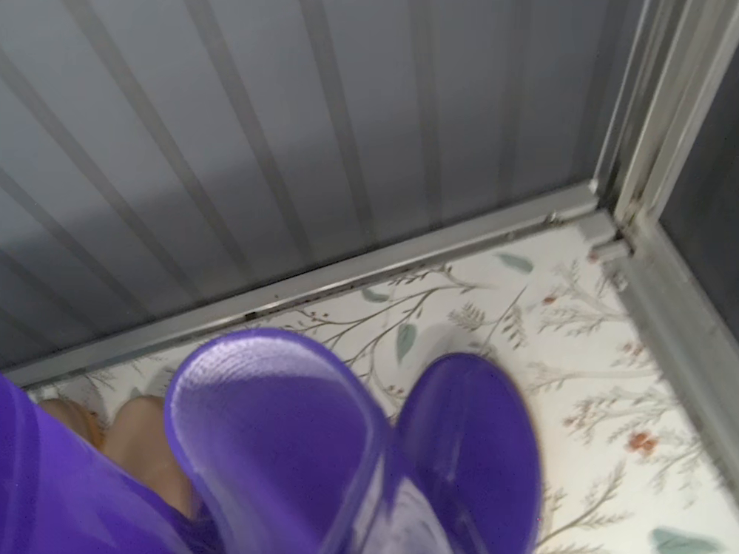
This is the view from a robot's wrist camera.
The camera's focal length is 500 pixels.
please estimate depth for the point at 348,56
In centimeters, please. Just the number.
30.8
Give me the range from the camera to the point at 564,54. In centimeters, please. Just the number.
35.3
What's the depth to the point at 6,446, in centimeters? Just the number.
10.0
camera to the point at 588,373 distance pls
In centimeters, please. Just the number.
35.6
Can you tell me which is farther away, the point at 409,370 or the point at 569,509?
point at 409,370
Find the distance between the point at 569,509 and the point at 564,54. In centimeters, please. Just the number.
26.1
